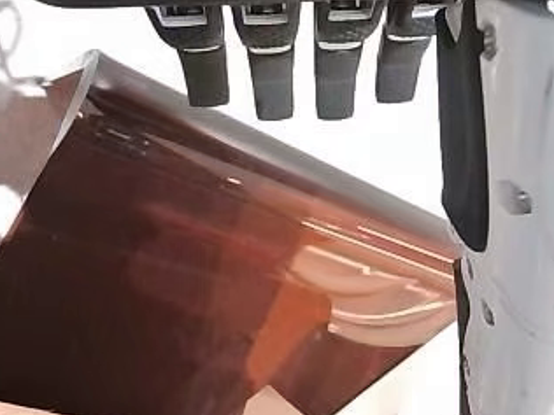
Q: Please give distance of pixel (0, 16) from pixel (86, 105). Report lengths in centimeters. Leave out the unit.
A: 32.1
Q: Please give distance of pixel (18, 42) from pixel (137, 88). Report lengths in centimeters. Leave out the unit.
A: 32.0
Q: What's the camera's distance to pixel (18, 42)? Report lengths in centimeters. Leave out the unit.
A: 48.4
Q: Give me the range from the camera to pixel (86, 105). Report lengths in centimeters. Leave out the unit.
A: 22.5
Q: Between pixel (0, 16) and pixel (137, 88), which is at greater depth?
A: pixel (0, 16)
